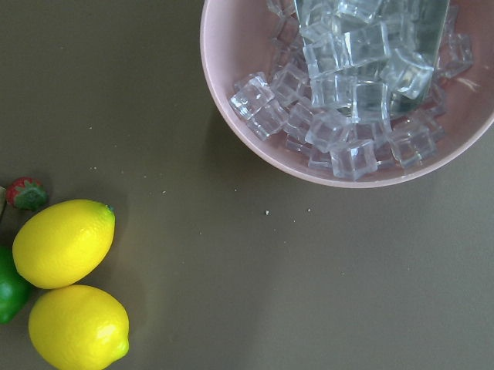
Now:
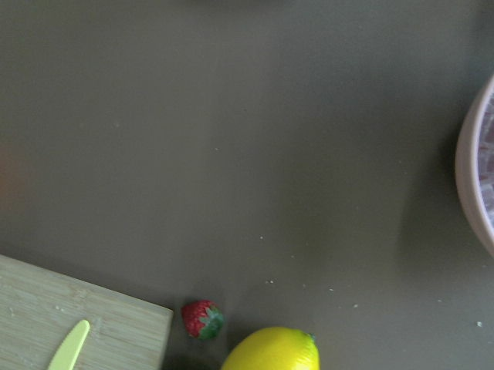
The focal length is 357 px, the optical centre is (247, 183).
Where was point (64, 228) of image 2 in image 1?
out of view
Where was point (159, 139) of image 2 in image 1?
[13, 35]
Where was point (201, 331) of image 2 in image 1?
[15, 198]
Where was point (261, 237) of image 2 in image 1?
[90, 127]
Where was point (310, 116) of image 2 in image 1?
[143, 21]
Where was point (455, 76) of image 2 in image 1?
out of view
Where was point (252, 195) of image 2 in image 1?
[87, 89]
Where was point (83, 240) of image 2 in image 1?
out of view
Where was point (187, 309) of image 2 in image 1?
[12, 183]
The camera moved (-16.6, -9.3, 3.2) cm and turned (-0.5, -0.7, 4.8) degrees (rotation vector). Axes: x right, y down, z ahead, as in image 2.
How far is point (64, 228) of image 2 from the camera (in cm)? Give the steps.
Same point in image 1: out of view, so can't triangulate
Estimated depth ≈ 34.6 cm
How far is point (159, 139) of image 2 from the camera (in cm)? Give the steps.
Same point in image 1: (13, 35)
Lens distortion: small
With the camera's turn undone = (13, 35) rotated by (0.5, 0.7, -4.8) degrees = (7, 52)
Disparity in x = 7 - 159 = -152 px
Pixels from centre = 7 - 247 = -240 px
Depth = (focal length × move right - pixels from centre × move ahead) / disparity = (357 × (-16.6) - (-240) × 3.2) / (-152) = (-5926.2 - (-768)) / (-152) = -5158.2 / (-152) = 33.9 cm
